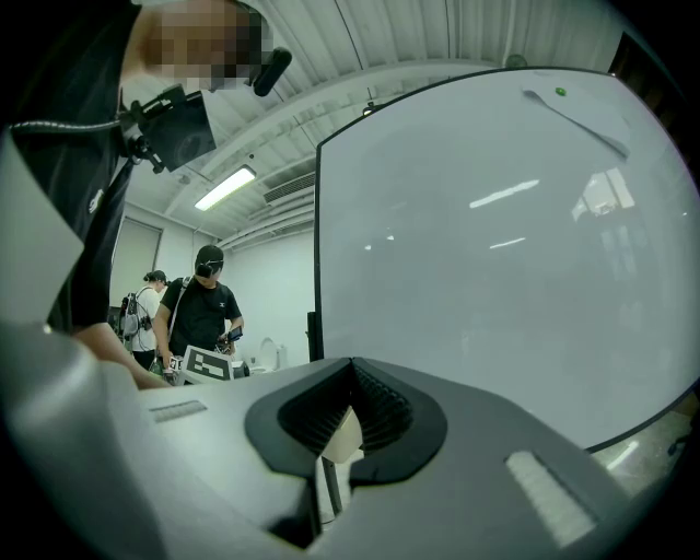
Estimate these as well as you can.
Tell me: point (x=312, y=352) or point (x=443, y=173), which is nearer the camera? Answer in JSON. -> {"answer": "point (x=443, y=173)"}
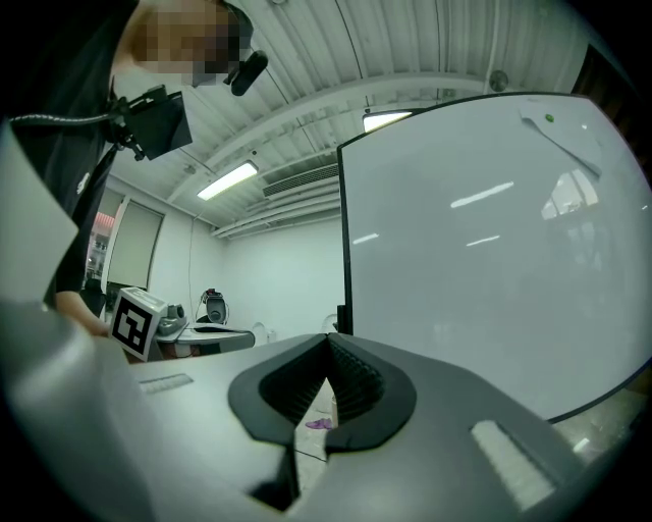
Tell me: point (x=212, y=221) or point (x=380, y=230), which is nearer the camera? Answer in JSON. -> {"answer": "point (x=380, y=230)"}
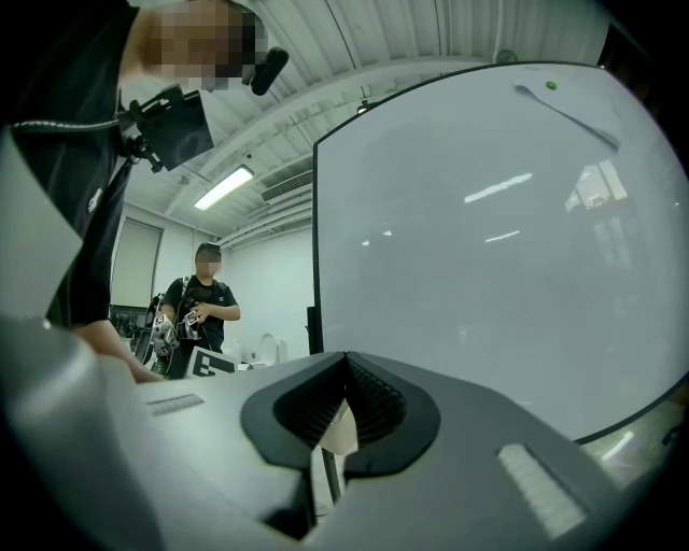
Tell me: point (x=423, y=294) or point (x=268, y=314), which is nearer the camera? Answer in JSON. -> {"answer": "point (x=423, y=294)"}
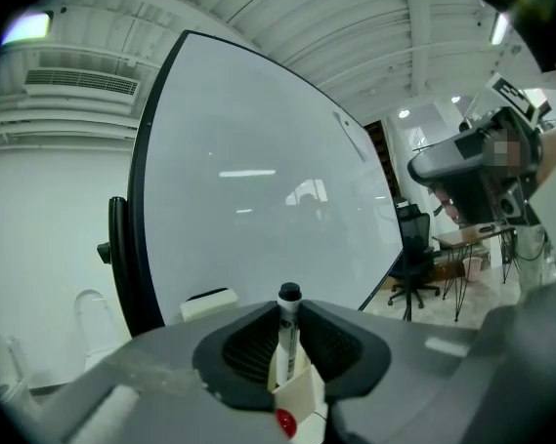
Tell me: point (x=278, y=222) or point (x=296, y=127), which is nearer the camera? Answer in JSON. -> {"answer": "point (x=278, y=222)"}
